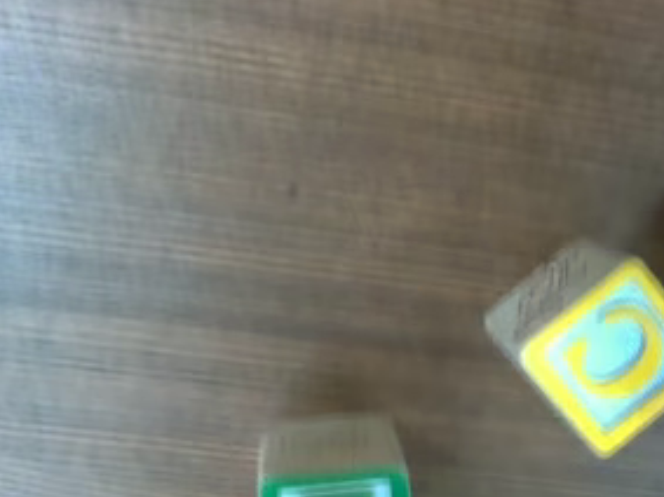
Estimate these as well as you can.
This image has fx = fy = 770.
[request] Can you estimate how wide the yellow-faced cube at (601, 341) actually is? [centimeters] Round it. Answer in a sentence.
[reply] The estimated width of the yellow-faced cube at (601, 341) is 3 cm.
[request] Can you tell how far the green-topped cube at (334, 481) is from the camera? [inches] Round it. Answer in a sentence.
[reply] The distance between the lens and the green-topped cube at (334, 481) is 6 in.
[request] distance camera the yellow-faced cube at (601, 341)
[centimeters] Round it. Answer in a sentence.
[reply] From where the picture was taken, the yellow-faced cube at (601, 341) is about 15 cm away.
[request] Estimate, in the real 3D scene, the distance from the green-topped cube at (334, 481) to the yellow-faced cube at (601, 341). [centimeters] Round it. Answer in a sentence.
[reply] The actual distance between the green-topped cube at (334, 481) and the yellow-faced cube at (601, 341) is close to 6 cm.
